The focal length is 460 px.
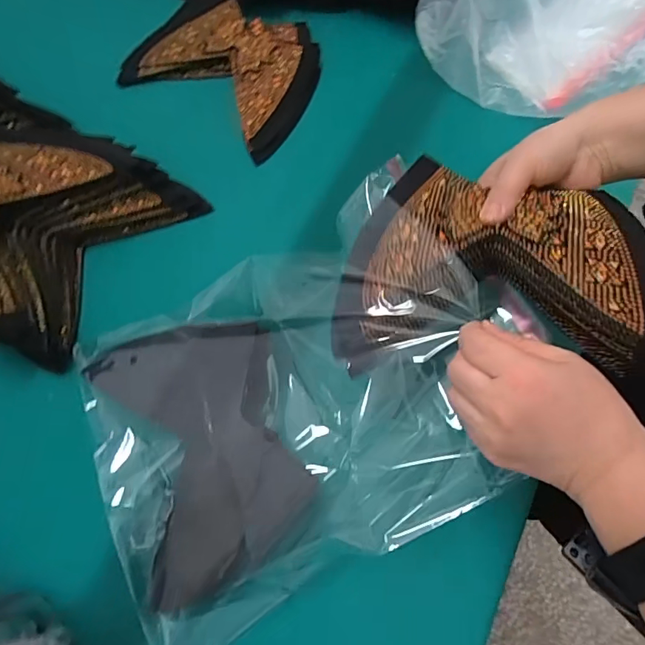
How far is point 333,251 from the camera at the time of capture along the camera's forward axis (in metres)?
0.406

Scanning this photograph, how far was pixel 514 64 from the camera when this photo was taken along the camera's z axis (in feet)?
1.565

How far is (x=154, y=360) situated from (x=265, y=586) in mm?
204

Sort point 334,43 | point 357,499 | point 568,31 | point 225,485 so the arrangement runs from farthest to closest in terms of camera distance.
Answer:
point 334,43, point 568,31, point 225,485, point 357,499

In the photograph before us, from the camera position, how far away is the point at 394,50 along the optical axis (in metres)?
0.529

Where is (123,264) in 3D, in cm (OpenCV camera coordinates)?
(-26.2, -7.8, 64.9)

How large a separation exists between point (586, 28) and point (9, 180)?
1.926ft

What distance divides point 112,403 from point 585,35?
59.0cm

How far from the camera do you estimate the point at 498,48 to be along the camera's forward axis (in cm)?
48.5

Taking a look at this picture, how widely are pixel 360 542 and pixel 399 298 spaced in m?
0.182

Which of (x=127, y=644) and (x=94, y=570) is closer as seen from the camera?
(x=127, y=644)

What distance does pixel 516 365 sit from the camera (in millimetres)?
240

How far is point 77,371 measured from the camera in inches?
17.94

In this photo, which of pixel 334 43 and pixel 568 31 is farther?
pixel 334 43

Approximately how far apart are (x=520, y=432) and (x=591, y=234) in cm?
14.7

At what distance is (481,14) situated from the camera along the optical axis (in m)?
0.469

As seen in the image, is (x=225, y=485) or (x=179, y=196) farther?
(x=179, y=196)

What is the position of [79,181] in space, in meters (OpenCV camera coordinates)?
(-0.226, -0.134, 0.460)

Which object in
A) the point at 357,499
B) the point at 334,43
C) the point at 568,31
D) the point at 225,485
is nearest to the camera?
the point at 357,499

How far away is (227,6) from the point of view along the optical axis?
554mm

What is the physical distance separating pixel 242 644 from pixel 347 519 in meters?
0.125

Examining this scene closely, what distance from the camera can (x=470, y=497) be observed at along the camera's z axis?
336 mm

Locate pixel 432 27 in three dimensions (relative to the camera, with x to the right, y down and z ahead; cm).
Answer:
(12.0, -32.0, 48.3)
